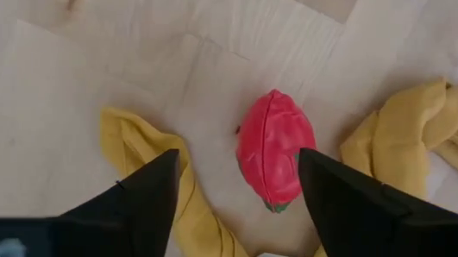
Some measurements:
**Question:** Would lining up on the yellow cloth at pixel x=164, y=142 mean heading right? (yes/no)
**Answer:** No

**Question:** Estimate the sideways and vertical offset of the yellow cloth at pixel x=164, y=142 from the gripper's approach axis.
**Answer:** 41 mm to the left and 27 mm down

